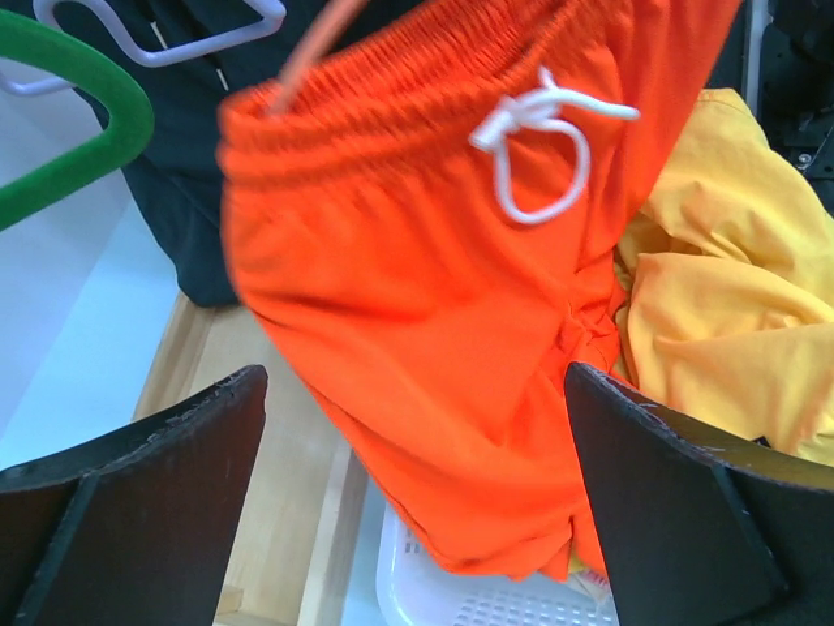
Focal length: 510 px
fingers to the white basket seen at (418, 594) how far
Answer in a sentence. It measures 9.7 inches.
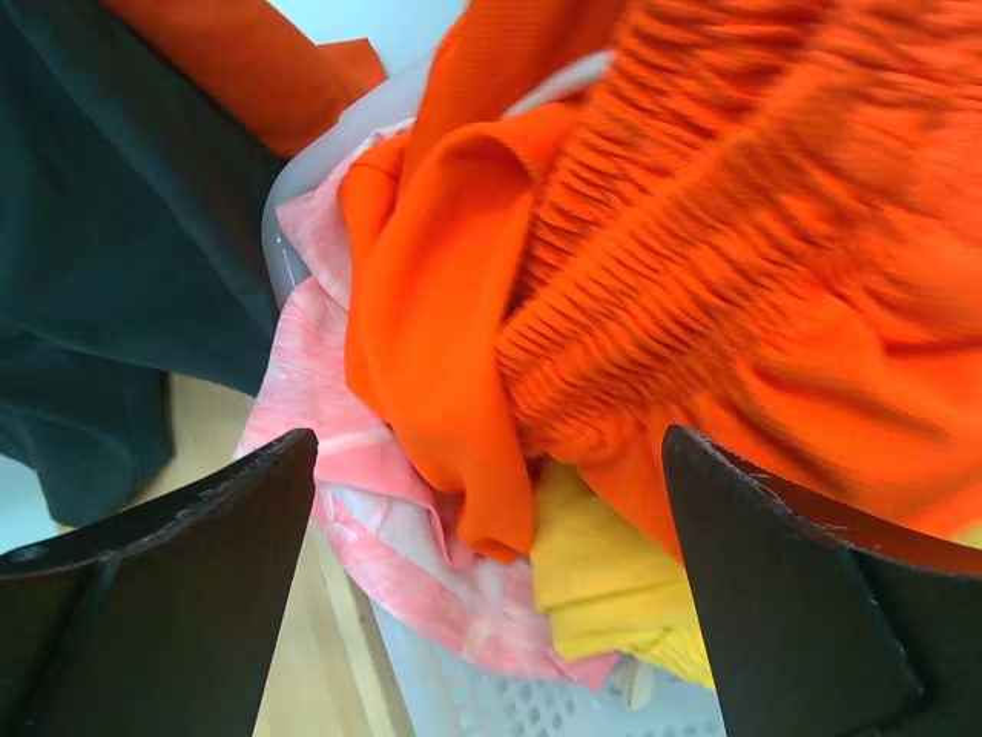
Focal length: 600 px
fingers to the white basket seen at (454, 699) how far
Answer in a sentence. It measures 6.5 inches.
